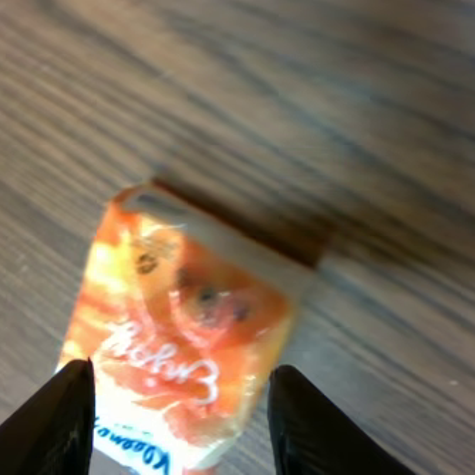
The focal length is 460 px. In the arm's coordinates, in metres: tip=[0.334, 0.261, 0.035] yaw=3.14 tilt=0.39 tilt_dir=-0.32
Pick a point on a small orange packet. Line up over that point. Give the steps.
Small orange packet: at (182, 319)
Where the gripper would land: (210, 340)
Gap right in the image ≈ -0.008 m
Gap up in the image ≈ 0.004 m
Image right, in the arm's axes = (cos(yaw), sin(yaw)) = (cos(3.14), sin(3.14)) = (-1.000, 0.002)
Image up, in the arm's axes = (-sin(yaw), cos(yaw)) = (-0.002, -1.000)
Move = gap right × image right + gap up × image up = -0.008 × (-1.000, 0.002) + 0.004 × (-0.002, -1.000) = (0.008, -0.004) m
Goal = tip + move = (0.334, 0.261) + (0.008, -0.004) = (0.342, 0.257) m
Length of the move = √(0.008² + (-0.004)²) = 0.009 m
Lined up before moving (within 0.02 m)? 0.009 < 0.02, so yes
